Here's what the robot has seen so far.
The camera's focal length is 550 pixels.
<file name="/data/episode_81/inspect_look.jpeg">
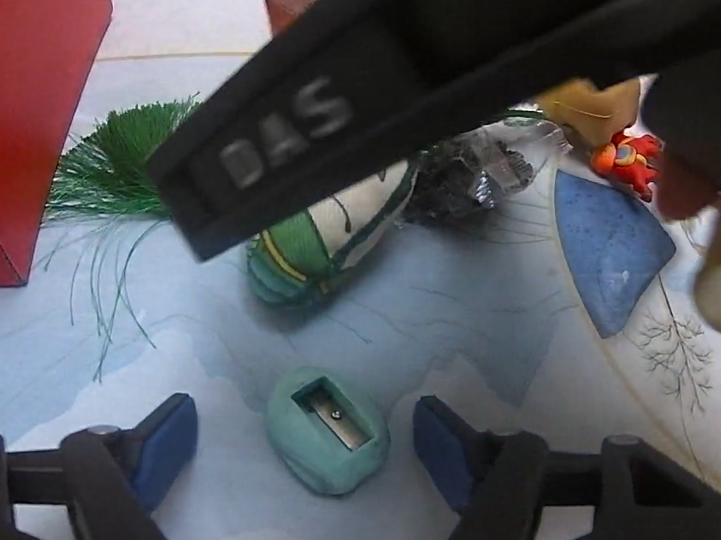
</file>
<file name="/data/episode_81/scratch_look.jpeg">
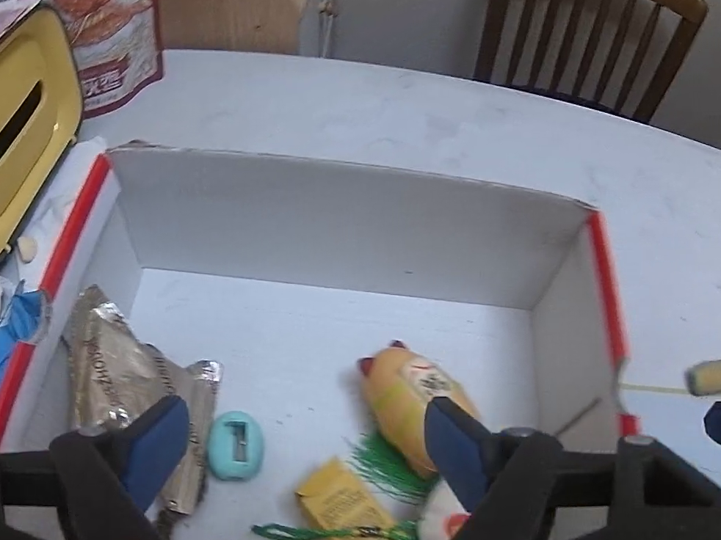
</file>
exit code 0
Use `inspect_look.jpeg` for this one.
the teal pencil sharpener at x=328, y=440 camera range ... 6 inches.
